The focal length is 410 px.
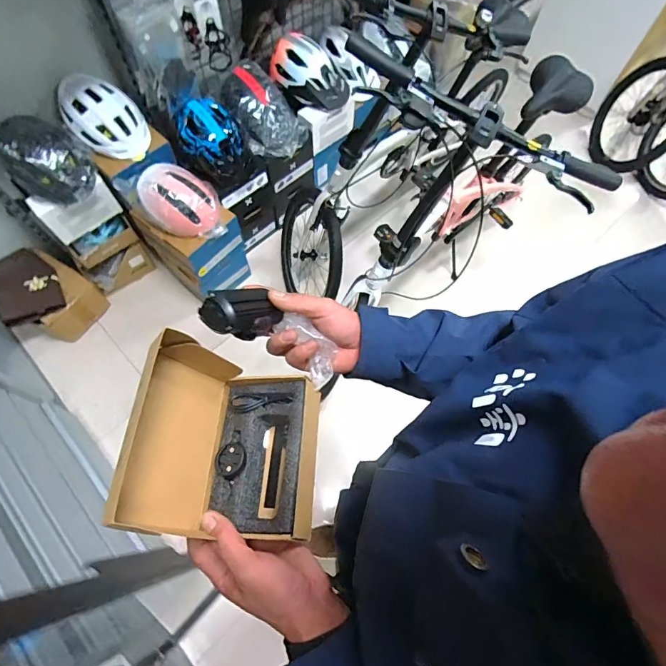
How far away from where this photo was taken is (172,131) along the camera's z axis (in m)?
1.402

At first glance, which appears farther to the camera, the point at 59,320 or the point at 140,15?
the point at 59,320

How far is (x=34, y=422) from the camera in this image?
3.850 ft

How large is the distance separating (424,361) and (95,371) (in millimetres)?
1454

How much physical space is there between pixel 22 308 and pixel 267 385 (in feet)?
4.613

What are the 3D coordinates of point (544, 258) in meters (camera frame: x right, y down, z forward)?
(0.985, -0.345, 1.910)

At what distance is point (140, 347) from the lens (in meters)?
1.619

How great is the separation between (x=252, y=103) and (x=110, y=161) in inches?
20.16

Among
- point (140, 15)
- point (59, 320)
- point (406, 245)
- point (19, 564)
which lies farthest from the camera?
point (59, 320)

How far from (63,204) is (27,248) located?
1.225 feet

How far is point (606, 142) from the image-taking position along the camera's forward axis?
73.55 inches

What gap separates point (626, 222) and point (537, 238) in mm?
395

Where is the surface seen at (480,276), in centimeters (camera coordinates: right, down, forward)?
(70.4, -26.9, 196.0)

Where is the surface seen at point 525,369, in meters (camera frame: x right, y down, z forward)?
(0.136, 0.026, 0.290)

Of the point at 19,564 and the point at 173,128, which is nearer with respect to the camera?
the point at 19,564

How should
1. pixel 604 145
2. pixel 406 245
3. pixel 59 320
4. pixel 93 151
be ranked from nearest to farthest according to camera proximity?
pixel 406 245 → pixel 93 151 → pixel 59 320 → pixel 604 145

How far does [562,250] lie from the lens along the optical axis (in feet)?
6.206

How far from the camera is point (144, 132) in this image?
133.8cm

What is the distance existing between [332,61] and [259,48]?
0.286 m

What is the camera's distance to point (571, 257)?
192.3 centimetres

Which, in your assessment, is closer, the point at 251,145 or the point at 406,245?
the point at 406,245

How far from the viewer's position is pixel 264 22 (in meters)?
1.453

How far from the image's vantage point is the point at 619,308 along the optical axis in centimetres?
25.3
